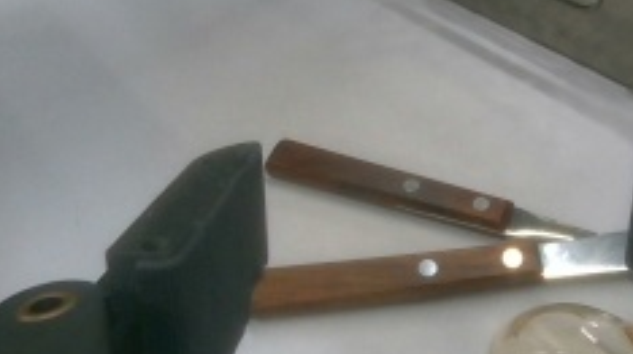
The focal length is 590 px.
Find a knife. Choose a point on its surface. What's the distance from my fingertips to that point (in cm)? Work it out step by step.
Where the fingertips would meet: pixel (440, 175), depth ~ 11.2 cm
Knife: pixel (417, 276), depth ~ 19.0 cm
Forward = object depth - fingertip depth = 19.0 - 11.2 = 7.8 cm
Right of the fingertips ~ -0.1 cm
Down from the fingertips ~ 3.7 cm
Total distance = sqrt(forward**2 + right**2 + down**2) = sqrt(7.8**2 + (-0.1)**2 + 3.7**2) = 8.6 cm
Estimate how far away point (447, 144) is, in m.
0.245
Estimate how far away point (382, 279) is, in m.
0.190
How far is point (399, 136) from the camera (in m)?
0.250
